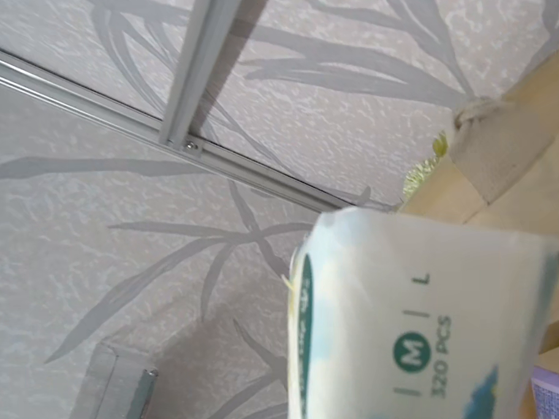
Estimate, in the real 3D scene, the distance from the spot at pixel (236, 43) to the spot at pixel (300, 10). (Unit: mm)
100 millimeters.

Let me know the depth of the spot at pixel (429, 18). (Unit: mm)
346 millimeters.

Does the spot at pixel (300, 10) appear deeper in the image than the spot at pixel (240, 49)? True or false?
False.

